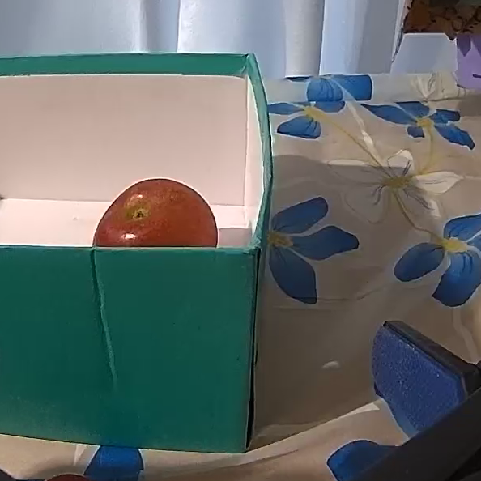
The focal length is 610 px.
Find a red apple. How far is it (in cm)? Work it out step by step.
Position in the image: (159, 211)
Edge pixels: (104, 212), (212, 212)
Apparent size = 212 - 104 = 108 px
Physical size ~ 5.8 cm
Distance = focal length * physical size / apparent size = 610 * 5.8 / 108 = 32.8 cm
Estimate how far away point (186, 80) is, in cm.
36.9
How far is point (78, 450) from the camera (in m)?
0.241
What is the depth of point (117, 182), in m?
0.410
